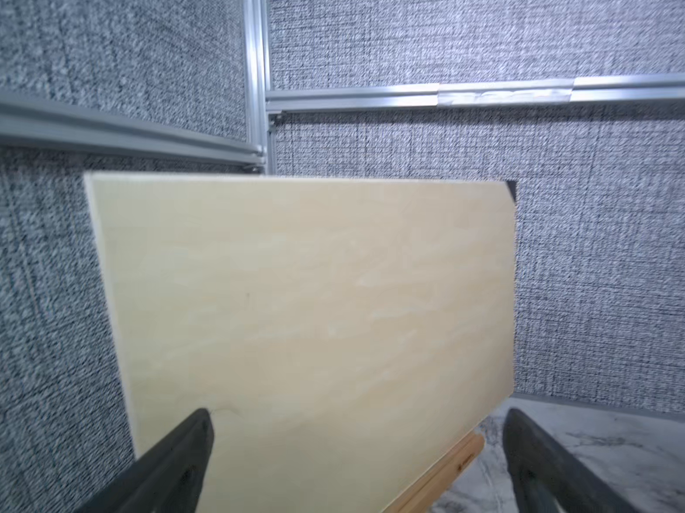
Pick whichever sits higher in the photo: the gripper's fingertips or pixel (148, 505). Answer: the gripper's fingertips
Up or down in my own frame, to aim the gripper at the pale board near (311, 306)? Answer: down
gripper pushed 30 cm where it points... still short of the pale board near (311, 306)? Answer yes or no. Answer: no
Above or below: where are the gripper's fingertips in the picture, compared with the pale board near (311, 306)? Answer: below
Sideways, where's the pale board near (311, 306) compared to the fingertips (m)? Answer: 0.03 left
